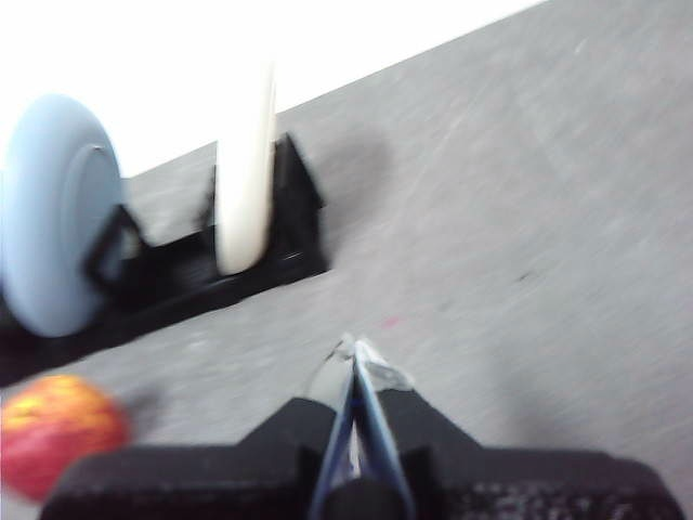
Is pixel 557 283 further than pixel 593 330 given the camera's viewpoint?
Yes

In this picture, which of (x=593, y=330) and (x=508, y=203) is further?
(x=508, y=203)

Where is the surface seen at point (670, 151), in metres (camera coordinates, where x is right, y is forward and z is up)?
(0.222, 0.345, 0.076)

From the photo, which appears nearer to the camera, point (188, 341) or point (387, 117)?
point (188, 341)

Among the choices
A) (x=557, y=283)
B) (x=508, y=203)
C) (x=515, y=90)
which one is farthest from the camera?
(x=515, y=90)

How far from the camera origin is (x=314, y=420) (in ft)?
0.286

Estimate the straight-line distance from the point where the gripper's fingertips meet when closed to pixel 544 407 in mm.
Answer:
145

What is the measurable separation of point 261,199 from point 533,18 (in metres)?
0.526

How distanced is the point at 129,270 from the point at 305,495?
1.457ft

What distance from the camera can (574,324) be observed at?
0.266 meters

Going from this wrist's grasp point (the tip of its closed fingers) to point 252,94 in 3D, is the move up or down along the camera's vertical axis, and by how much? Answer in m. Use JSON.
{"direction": "up", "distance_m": 0.124}

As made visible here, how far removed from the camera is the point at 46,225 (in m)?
0.333

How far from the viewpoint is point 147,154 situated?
0.769m

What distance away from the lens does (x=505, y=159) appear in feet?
1.366

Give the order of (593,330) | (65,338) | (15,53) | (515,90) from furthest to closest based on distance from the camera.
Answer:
(15,53) → (515,90) → (65,338) → (593,330)

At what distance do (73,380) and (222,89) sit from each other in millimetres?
200

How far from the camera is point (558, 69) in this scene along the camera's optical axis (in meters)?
0.511

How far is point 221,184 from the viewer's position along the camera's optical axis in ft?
0.991

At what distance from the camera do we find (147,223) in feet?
1.981

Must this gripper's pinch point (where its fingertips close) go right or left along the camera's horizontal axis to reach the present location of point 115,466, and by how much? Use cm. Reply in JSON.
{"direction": "left", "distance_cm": 2.6}

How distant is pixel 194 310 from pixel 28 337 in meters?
0.172

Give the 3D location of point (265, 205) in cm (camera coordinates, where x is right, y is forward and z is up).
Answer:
(-6.2, 33.9, 3.7)

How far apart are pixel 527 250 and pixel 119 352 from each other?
33.3 centimetres

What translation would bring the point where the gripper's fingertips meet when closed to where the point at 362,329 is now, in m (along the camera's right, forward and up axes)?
(0.005, 0.191, -0.022)

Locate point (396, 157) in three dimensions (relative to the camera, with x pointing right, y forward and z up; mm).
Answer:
(42, 494, 102)

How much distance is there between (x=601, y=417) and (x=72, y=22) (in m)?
0.767

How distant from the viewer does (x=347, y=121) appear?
0.621 meters
